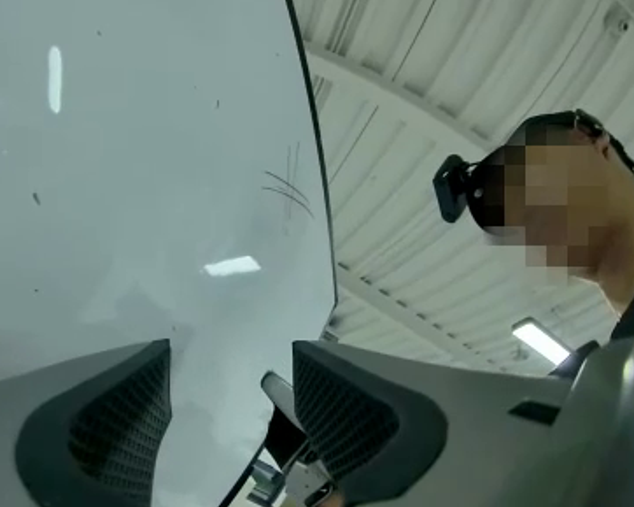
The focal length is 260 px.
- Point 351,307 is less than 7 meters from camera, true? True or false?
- True
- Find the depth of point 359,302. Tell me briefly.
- About 2.91 meters.
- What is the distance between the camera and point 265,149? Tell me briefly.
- It's about 0.36 meters away.
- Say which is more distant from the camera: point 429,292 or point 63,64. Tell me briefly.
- That would be point 429,292.
